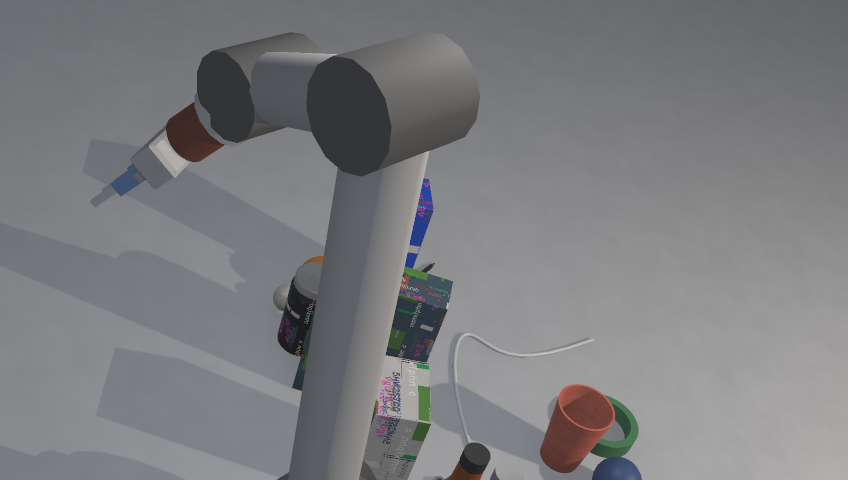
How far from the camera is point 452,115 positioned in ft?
2.857

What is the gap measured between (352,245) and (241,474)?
50.8 cm

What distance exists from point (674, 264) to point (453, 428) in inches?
25.20

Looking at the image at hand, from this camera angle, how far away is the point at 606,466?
1.410 meters

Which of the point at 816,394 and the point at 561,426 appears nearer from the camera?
the point at 561,426

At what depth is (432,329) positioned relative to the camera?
1337 millimetres

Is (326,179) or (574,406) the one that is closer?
(574,406)

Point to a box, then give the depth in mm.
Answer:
(399, 418), 1228 mm

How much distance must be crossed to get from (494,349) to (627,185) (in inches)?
23.98

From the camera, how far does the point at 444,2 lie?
244.8 centimetres

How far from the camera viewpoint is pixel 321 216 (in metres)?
1.735

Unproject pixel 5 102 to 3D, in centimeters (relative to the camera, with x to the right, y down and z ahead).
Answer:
(-68.7, -22.6, 173.6)

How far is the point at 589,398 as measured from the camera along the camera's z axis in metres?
1.449

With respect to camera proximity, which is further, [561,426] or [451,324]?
[451,324]

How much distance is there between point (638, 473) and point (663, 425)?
0.188m

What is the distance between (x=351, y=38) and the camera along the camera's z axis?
86.80 inches

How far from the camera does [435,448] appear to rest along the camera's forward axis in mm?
1428

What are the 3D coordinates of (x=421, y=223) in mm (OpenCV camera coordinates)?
(-4, -23, 1487)
